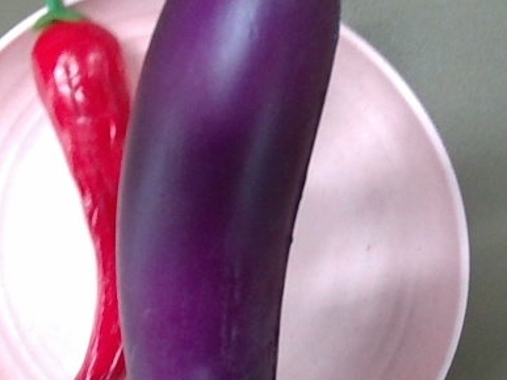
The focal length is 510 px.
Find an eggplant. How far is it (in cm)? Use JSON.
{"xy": [217, 207], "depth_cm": 8.2}
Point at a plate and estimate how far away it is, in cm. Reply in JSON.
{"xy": [394, 284], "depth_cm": 17.7}
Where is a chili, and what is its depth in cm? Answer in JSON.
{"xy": [87, 168], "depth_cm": 17.5}
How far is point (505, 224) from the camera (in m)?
0.181
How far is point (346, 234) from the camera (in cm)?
18.1
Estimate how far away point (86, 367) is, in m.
0.197
